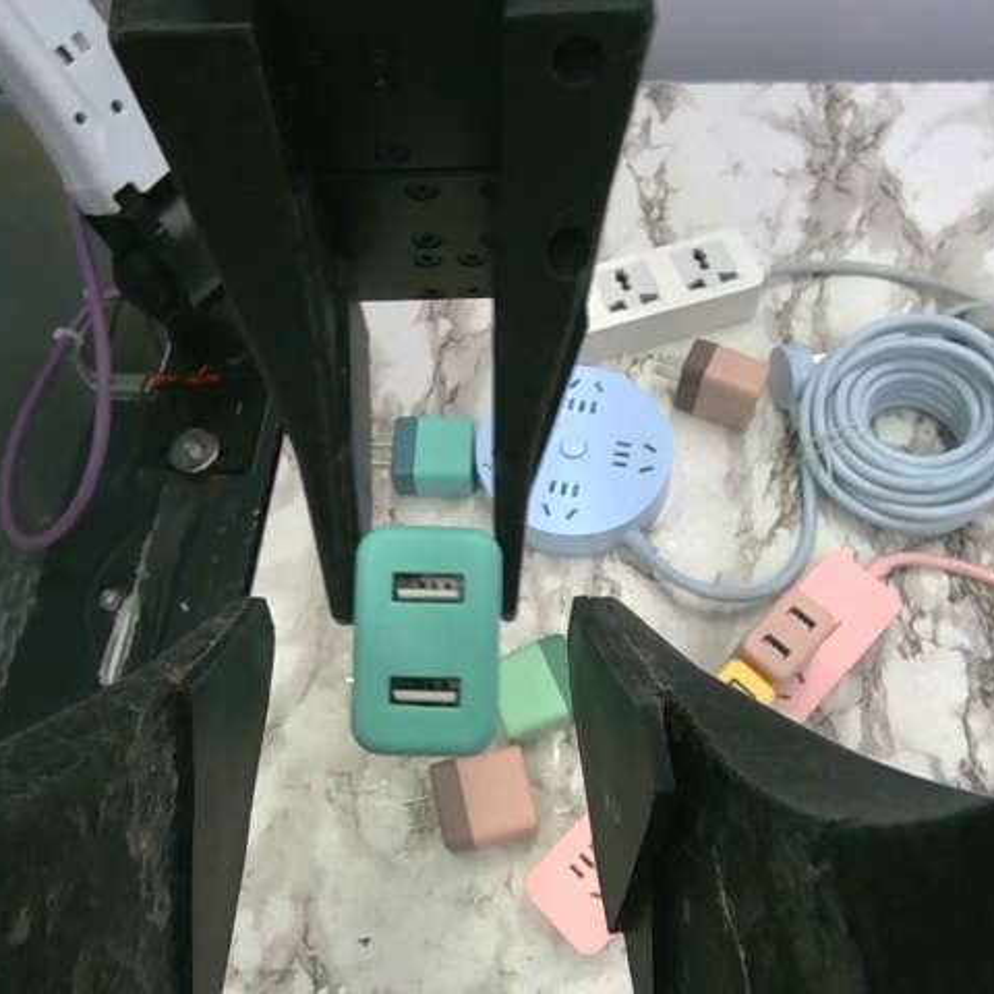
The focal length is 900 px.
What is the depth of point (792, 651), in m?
0.387
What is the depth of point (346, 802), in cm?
45.0
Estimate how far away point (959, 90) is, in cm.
62.7
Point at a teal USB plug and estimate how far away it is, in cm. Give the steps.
Pixel: (423, 568)
Opposite edges: (423, 753), (431, 526)
Size in pixels = sqrt((431 - 423)**2 + (753 - 526)**2) = 227 px
Actual size ~ 3.9 cm
Distance from the camera = focal length * actual size / size in pixels = 900 * 3.9 / 227 = 15.5 cm
